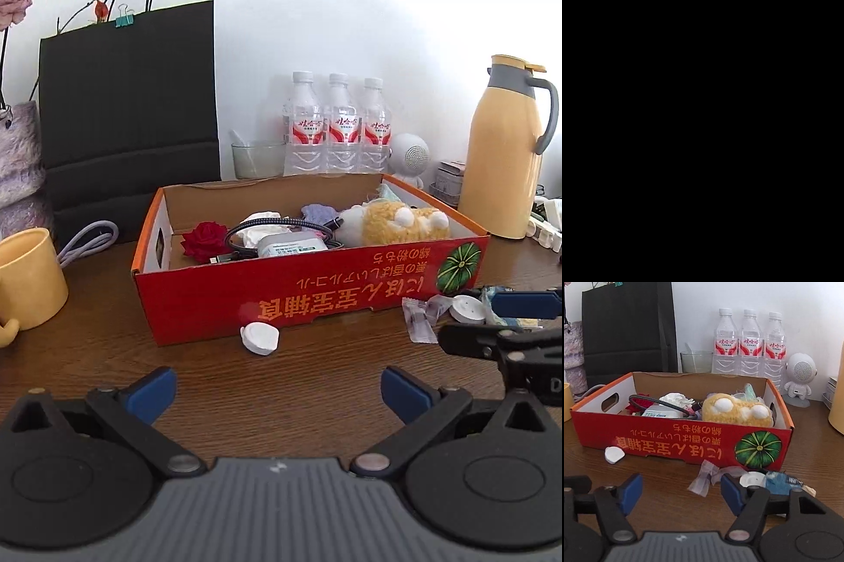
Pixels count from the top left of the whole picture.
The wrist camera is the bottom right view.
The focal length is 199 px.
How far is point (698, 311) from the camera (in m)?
0.463
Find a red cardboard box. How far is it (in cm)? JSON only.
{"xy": [681, 444], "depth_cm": 25.4}
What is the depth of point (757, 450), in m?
0.229
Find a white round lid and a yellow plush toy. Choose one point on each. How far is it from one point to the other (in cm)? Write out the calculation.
White round lid: pixel (753, 479), depth: about 22.4 cm
Yellow plush toy: pixel (737, 411), depth: about 25.5 cm
Offset across the image: about 8.7 cm
Depth offset = 25.5 - 22.4 = 3.1 cm
Total distance = sqrt(offset across the image^2 + depth offset^2) = sqrt(8.7^2 + 3.1^2) = 9.2 cm
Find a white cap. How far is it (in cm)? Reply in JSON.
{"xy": [613, 455], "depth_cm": 27.6}
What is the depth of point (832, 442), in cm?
29.1
